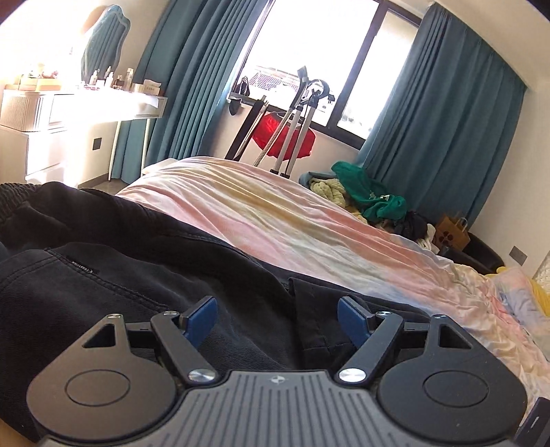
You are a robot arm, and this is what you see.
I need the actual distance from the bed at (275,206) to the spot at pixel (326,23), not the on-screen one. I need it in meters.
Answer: Around 2.01 m.
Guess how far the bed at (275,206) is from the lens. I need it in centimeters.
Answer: Around 63 cm.
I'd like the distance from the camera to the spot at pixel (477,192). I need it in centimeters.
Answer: Around 185 cm.
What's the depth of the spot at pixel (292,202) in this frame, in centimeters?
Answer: Around 69 cm.
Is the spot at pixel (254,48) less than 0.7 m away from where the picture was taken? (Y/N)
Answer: N.
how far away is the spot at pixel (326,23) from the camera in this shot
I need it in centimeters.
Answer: Around 155 cm.
